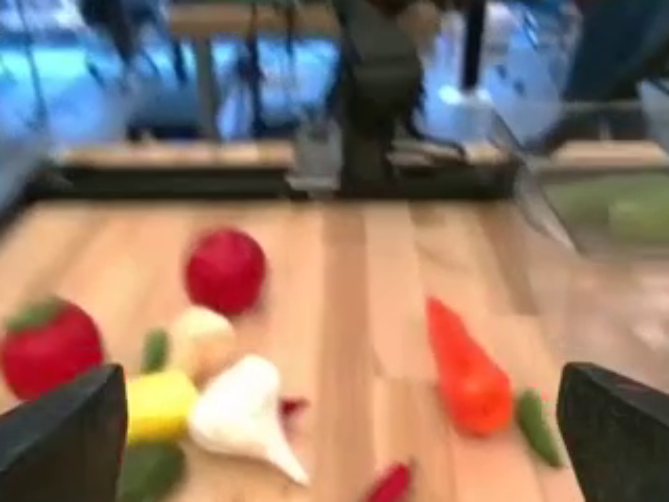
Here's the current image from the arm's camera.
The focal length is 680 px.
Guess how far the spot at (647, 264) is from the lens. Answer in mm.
412
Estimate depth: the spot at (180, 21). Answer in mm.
1996
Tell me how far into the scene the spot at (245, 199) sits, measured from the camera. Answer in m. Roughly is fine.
0.73
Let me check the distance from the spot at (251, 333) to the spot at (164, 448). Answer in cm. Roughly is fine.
15
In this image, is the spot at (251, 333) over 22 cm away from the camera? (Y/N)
Y
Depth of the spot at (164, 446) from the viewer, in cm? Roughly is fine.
37
